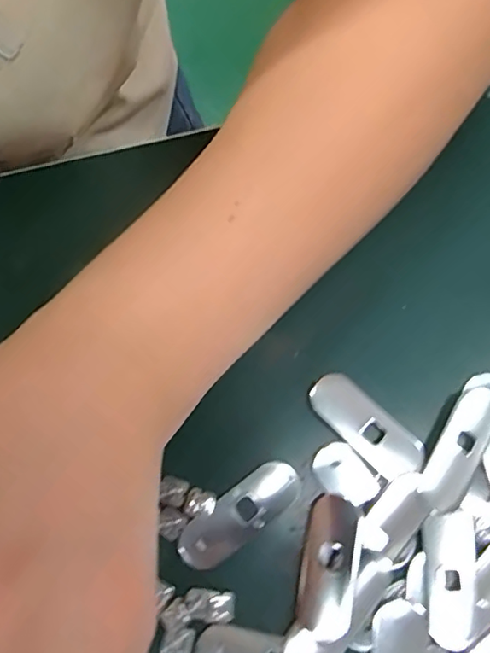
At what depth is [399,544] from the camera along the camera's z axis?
20.1 centimetres

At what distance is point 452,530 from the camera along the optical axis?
0.201 meters

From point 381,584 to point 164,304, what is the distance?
0.431ft

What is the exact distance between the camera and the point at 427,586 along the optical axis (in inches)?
7.67

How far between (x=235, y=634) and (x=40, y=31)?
0.724 feet

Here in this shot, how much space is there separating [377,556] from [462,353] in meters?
0.087

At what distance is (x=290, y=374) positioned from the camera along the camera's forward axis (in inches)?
8.61

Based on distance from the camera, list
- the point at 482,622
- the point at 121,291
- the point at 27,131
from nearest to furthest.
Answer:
the point at 121,291, the point at 482,622, the point at 27,131

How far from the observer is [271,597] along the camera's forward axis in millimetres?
200

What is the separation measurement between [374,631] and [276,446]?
0.075 meters

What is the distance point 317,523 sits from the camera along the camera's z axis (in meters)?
0.205

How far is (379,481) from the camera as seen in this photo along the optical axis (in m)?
0.206

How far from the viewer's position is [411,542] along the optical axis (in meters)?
0.201

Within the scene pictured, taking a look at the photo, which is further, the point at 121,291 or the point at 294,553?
the point at 294,553

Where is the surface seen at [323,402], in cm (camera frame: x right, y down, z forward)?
(3.1, 3.0, 21.5)

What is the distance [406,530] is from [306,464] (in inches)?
1.74

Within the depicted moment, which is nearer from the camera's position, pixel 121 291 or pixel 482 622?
pixel 121 291

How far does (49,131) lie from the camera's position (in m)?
0.231

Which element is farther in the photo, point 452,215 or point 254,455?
point 452,215

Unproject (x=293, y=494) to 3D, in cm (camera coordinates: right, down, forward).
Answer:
(1.9, 6.5, 20.9)

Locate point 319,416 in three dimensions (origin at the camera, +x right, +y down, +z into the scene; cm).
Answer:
(3.0, 3.6, 21.4)

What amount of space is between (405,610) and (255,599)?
0.178ft

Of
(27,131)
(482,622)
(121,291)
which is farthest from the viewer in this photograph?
(27,131)
